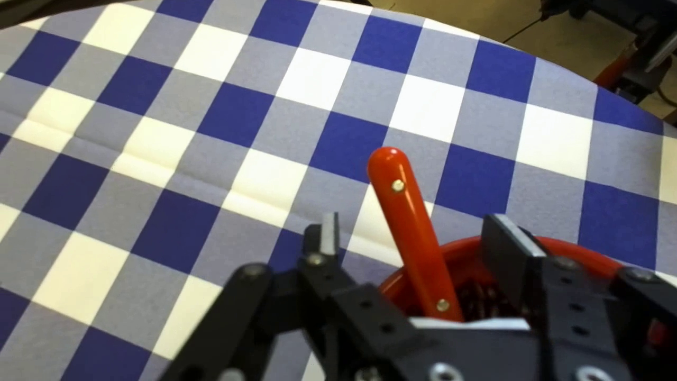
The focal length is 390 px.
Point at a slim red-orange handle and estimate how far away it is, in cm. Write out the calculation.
Pixel: (389, 168)
Endpoints: (396, 244), (433, 230)
Size in the image = √((433 - 396)² + (244 - 230)²) = 40 px
Physical size ≈ 1.6 cm
Depth = focal length × physical size / size in the image = 390 × 1.6 / 40 = 15.6 cm
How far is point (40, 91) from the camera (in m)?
0.285
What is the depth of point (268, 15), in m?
0.299
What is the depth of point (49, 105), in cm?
28.0
